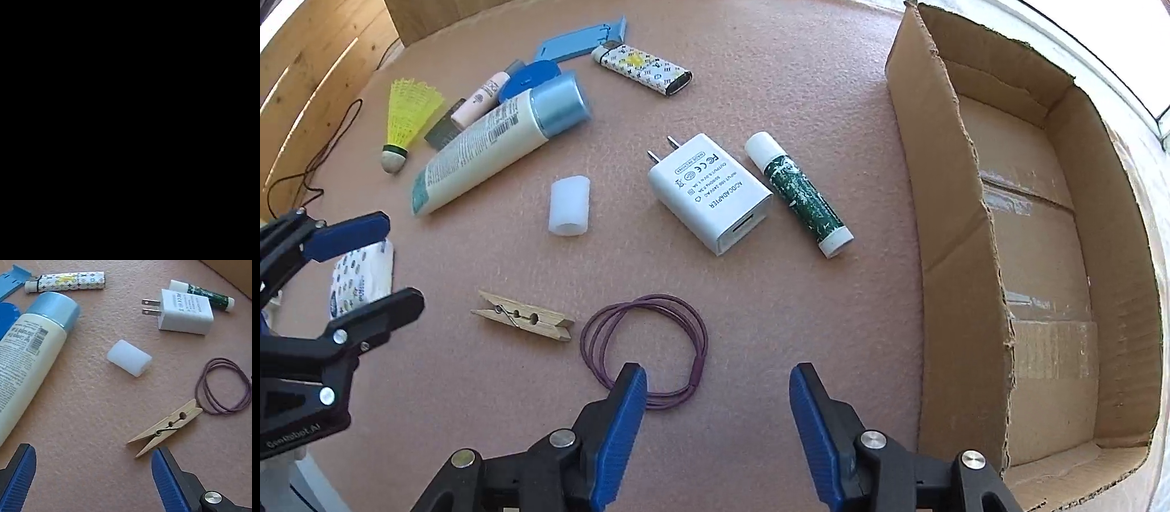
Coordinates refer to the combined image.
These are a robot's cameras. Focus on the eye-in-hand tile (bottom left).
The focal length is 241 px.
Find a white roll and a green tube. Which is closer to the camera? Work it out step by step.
White roll: pixel (129, 358), depth ≈ 18.1 cm
Green tube: pixel (204, 294), depth ≈ 21.2 cm
Compare the depths: 18.1 < 21.2
Answer: white roll
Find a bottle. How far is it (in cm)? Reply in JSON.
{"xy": [14, 376], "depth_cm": 16.0}
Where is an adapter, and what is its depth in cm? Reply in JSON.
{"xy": [186, 312], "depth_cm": 18.8}
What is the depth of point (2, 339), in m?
0.178
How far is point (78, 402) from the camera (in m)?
0.178
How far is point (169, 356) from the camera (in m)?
0.194
